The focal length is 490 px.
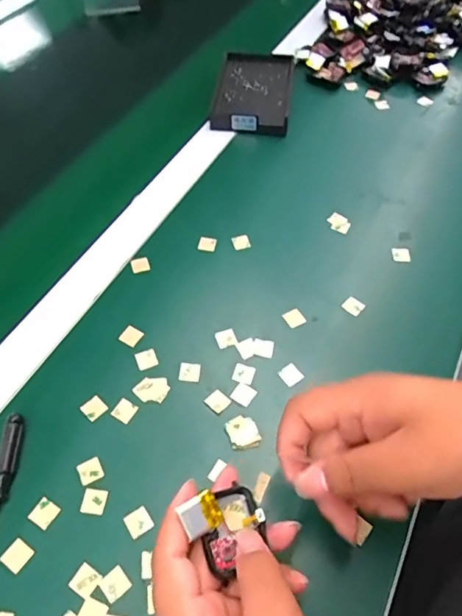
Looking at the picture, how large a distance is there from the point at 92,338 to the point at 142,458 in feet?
0.367

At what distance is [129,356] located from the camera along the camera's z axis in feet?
1.298

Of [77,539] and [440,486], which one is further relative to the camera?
[77,539]

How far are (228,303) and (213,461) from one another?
0.138 m

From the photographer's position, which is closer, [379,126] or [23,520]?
[23,520]

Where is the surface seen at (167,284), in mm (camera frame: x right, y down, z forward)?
(-58, -21, 439)

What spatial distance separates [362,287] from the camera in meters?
0.433

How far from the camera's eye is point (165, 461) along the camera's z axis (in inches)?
13.78

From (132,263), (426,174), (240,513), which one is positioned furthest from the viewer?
(426,174)

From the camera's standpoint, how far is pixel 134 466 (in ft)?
1.139

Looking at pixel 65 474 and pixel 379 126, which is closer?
pixel 65 474

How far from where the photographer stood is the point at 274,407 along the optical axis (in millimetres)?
371

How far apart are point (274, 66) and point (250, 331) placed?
382 mm

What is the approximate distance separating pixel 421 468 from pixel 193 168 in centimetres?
38.0

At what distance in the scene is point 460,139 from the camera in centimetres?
56.8

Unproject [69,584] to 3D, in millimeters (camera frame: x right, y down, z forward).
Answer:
(-101, 173, 304)

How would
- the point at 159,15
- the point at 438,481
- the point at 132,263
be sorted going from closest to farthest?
the point at 438,481 < the point at 132,263 < the point at 159,15

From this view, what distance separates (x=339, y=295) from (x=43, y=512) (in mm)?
287

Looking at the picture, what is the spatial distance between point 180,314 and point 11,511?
191mm

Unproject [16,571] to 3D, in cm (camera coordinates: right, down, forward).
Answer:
(-13.6, 16.7, 30.9)

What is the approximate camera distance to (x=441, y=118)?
58.8 centimetres

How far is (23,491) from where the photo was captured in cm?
33.4

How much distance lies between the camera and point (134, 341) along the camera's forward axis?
15.95 inches
